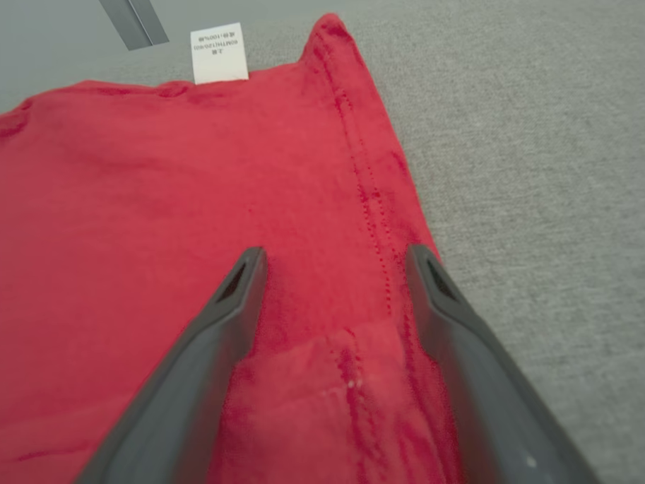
<question>How wide does the hand have to open to take the small white care label located at (218, 53)?
(1) 266 mm (2) 57 mm (3) 123 mm (4) 26 mm</question>
<answer>(4)</answer>
